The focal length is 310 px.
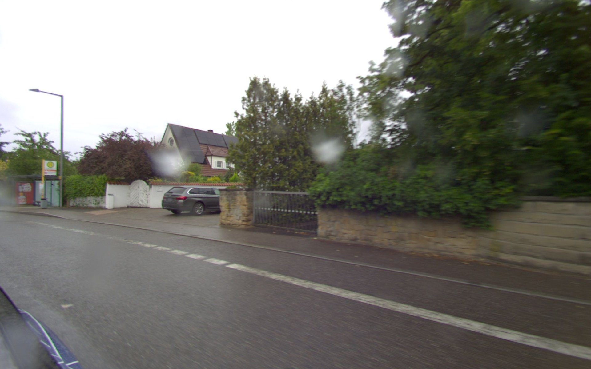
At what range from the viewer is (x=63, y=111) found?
22.7m

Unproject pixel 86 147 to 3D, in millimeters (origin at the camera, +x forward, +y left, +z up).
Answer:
(21406, 14249, 2455)

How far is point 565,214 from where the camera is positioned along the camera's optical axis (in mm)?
4654

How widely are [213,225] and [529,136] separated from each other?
951cm

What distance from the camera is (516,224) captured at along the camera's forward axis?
5.18 m

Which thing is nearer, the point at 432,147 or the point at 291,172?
the point at 432,147

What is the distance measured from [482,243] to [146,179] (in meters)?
22.2

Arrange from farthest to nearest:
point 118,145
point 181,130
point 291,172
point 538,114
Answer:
point 181,130, point 118,145, point 291,172, point 538,114

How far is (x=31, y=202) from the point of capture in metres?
25.3

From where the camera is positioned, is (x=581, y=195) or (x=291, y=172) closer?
(x=581, y=195)

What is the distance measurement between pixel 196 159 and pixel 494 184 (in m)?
38.6

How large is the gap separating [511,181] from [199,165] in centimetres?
3178

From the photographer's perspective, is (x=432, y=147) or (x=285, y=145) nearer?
(x=432, y=147)

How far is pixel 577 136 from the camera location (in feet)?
15.4

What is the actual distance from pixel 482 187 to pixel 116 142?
22406 mm

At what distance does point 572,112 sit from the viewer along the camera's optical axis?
176 inches

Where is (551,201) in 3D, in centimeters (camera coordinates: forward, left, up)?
(481, -409, -27)

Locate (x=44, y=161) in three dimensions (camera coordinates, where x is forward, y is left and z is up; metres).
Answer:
(23.83, 19.13, 1.65)

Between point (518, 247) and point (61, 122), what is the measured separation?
2759cm

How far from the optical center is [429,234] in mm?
6384

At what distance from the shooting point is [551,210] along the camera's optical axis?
4809mm

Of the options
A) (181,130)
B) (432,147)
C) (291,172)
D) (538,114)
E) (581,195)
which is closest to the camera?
(581,195)

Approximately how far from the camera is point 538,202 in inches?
194
